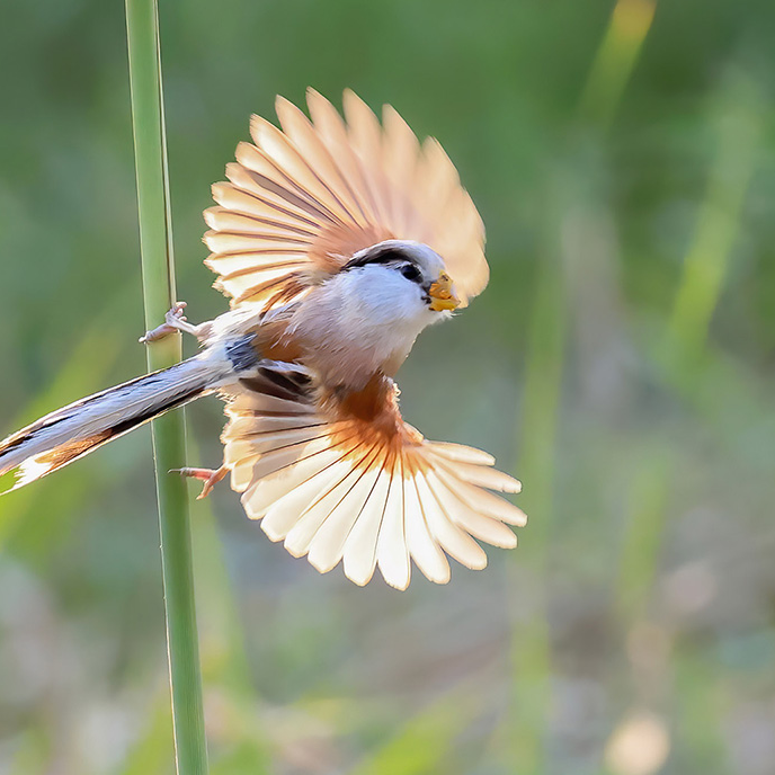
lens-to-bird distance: 17.8 inches
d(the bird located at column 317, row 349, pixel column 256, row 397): 0.8 inches
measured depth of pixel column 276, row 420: 17.4 inches
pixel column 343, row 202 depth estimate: 18.4 inches
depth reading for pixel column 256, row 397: 17.5 inches
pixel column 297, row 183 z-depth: 18.1 inches
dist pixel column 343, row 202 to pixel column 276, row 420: 2.6 inches
